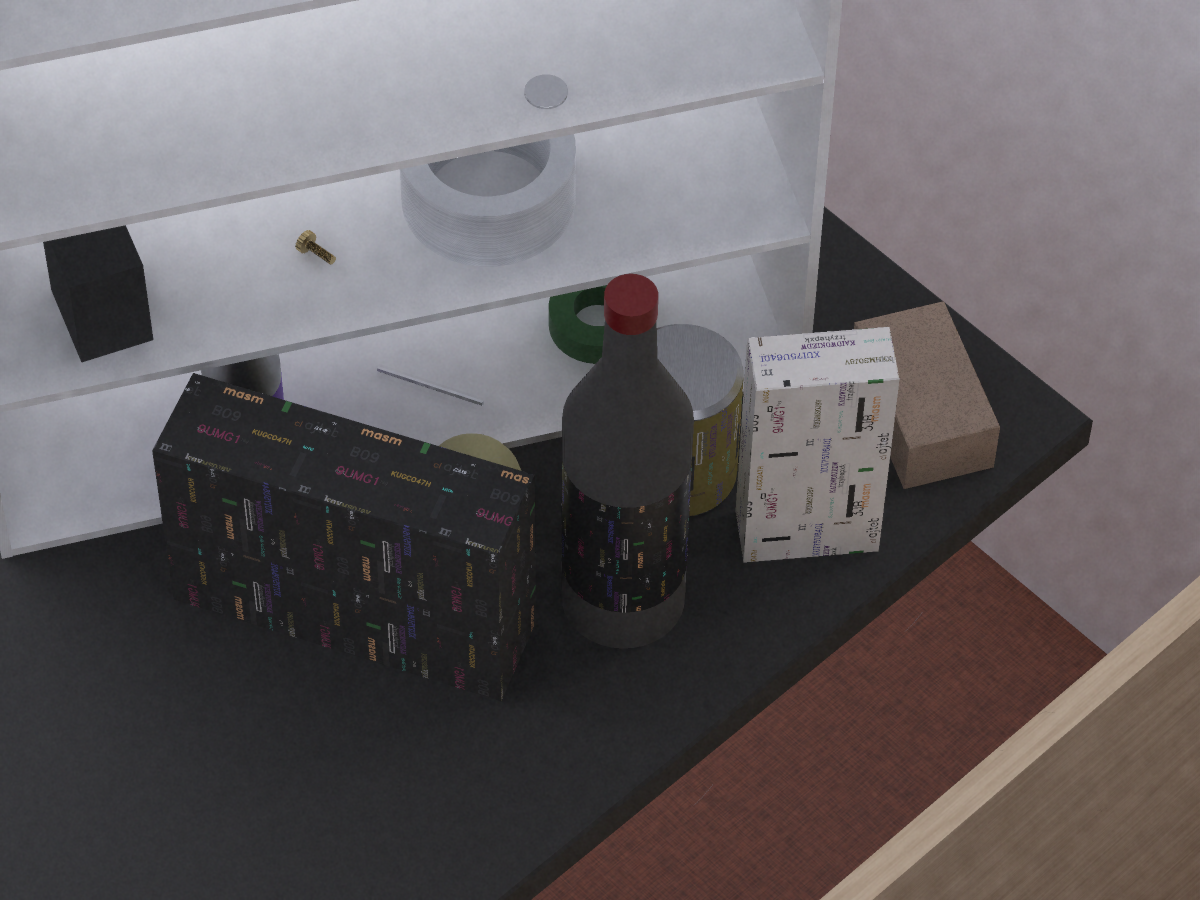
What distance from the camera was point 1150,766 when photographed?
2.356 m

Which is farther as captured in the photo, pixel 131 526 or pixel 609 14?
pixel 131 526

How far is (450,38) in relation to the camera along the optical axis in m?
2.237

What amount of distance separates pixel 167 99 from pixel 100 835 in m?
0.435

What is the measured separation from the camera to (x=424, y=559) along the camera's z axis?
87.73 inches

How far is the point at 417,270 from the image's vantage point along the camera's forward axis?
2.323 metres

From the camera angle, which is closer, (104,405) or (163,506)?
(163,506)

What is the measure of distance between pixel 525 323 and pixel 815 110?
0.307 m

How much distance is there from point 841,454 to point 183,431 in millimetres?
392

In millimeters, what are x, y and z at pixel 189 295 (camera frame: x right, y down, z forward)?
(-246, -93, 2310)

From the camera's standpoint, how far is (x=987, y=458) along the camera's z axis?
2419mm

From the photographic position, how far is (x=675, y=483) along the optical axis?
2.228m

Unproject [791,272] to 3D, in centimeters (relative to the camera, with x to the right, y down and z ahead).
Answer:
(12.0, -11.1, 241.4)

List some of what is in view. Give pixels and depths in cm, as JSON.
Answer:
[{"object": "box", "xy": [815, 443], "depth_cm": 229.0}]

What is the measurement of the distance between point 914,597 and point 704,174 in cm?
102.7

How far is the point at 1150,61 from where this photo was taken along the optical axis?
2756 mm

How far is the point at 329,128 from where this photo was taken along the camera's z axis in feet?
7.205

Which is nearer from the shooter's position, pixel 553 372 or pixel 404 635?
pixel 404 635
